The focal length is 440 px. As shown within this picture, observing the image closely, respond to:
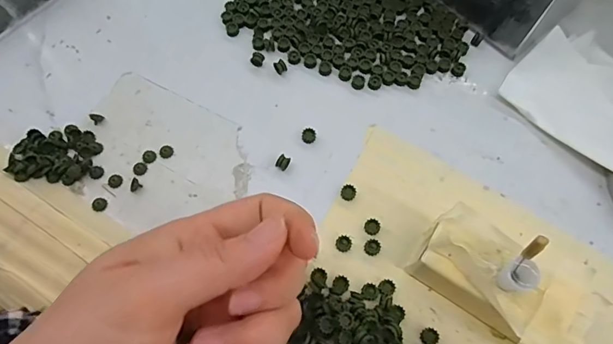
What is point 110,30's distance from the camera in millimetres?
305

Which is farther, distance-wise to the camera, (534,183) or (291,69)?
(291,69)

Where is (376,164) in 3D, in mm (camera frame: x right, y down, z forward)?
(42, -4, 265)

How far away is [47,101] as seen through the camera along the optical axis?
281 millimetres

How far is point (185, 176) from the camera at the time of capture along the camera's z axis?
26.4 centimetres

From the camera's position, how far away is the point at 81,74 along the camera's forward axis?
28.9 centimetres

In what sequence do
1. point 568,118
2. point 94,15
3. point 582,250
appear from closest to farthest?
1. point 582,250
2. point 568,118
3. point 94,15

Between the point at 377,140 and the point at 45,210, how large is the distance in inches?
7.81

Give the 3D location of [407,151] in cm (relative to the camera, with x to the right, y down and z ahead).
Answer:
(6.2, -1.3, 27.0)

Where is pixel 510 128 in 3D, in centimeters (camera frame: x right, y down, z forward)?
(12.8, -2.8, 27.6)

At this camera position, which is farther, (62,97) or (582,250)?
(62,97)

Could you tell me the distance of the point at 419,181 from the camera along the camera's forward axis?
10.31 inches

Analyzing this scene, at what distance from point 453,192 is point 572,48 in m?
0.127

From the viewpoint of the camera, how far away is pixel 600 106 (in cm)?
26.9

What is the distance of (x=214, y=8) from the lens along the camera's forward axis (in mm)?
311

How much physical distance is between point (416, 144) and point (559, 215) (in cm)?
9.1

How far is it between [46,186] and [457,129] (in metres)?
0.253

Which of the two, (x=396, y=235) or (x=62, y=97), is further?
(x=62, y=97)

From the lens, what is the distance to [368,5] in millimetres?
308

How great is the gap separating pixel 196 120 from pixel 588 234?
24.2 cm

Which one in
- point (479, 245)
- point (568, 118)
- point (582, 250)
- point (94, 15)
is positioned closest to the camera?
point (479, 245)

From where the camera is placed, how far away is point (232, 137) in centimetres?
27.3

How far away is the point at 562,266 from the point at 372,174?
107 millimetres
